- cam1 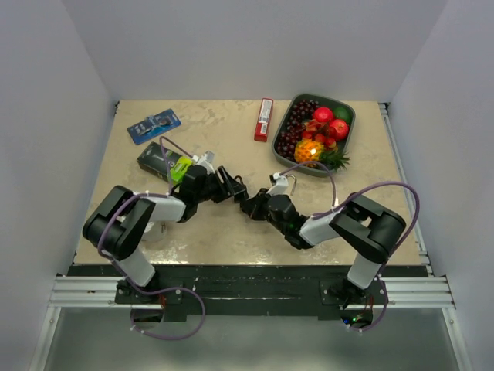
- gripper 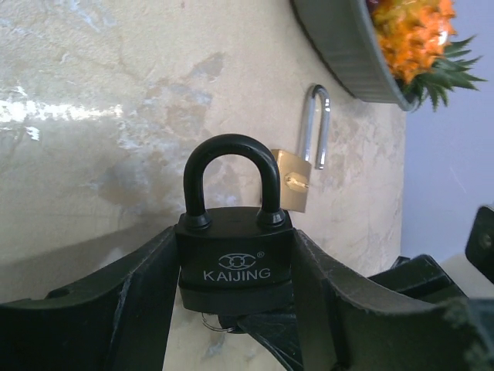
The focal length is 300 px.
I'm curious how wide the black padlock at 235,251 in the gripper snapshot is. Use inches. 2.1 inches
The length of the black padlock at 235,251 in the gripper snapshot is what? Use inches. 3.2 inches
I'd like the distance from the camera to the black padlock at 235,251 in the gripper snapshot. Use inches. 5.0 inches
